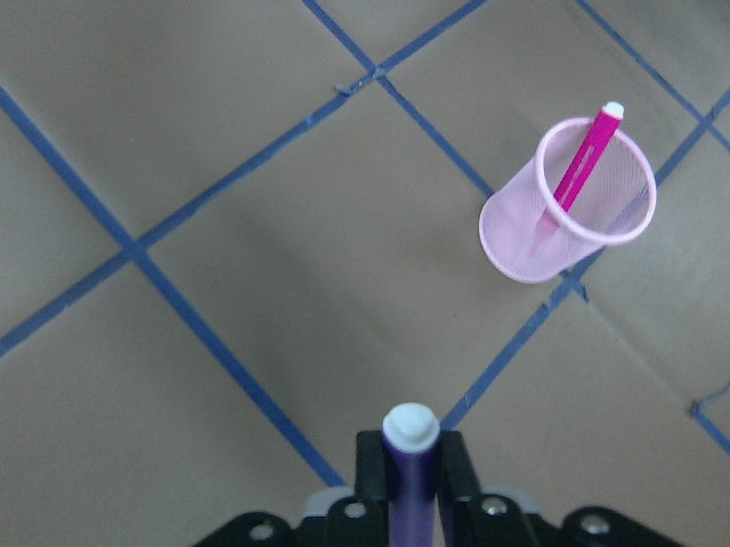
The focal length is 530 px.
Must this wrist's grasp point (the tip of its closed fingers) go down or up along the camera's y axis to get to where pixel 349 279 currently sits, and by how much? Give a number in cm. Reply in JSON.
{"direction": "up", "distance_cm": 5.4}

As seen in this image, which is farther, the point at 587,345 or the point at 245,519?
the point at 587,345

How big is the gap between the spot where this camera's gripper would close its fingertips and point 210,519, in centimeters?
22.5

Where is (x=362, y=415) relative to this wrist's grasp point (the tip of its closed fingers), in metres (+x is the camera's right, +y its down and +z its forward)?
(-0.017, 0.040, 0.210)

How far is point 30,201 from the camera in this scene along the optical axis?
0.365m

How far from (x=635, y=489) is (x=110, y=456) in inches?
14.63

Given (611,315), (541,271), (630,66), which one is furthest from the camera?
(630,66)

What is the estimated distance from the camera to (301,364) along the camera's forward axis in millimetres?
371

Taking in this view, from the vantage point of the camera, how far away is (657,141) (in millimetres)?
508

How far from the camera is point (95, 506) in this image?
0.319 m

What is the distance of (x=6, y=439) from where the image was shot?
320mm

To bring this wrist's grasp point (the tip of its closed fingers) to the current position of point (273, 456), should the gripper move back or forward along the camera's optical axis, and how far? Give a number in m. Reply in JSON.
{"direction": "forward", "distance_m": 0.189}

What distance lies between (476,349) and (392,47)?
276mm

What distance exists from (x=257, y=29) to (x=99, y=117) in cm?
15.0

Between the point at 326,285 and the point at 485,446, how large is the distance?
0.164 metres

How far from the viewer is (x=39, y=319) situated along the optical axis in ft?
1.127

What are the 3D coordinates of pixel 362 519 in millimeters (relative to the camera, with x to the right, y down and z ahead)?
(-1, 51, 110)

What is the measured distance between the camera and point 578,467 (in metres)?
0.392

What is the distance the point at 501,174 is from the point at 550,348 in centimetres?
15.2

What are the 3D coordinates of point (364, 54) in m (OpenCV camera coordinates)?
(-0.003, -0.194, 0.464)

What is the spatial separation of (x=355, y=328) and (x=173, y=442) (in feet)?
0.467

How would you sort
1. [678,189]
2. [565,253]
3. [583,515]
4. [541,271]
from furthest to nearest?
1. [678,189]
2. [541,271]
3. [565,253]
4. [583,515]

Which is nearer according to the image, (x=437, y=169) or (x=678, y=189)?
(x=437, y=169)

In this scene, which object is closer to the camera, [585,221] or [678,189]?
[585,221]

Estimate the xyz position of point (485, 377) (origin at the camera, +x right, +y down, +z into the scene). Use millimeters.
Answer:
(88, 77, 398)

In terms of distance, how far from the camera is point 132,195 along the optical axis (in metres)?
0.382

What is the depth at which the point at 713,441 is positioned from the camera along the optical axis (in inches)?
16.66
